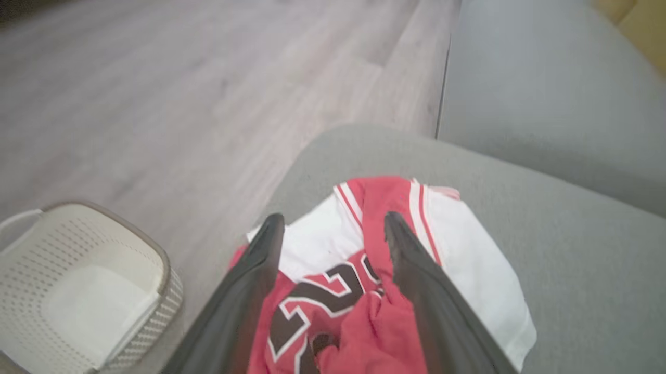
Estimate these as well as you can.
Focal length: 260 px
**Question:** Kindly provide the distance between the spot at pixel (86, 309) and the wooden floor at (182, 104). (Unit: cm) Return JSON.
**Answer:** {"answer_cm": 65.7}

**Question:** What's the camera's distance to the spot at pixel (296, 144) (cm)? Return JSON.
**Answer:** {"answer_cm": 80.2}

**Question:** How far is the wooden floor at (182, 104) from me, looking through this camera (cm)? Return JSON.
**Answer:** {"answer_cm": 86.9}

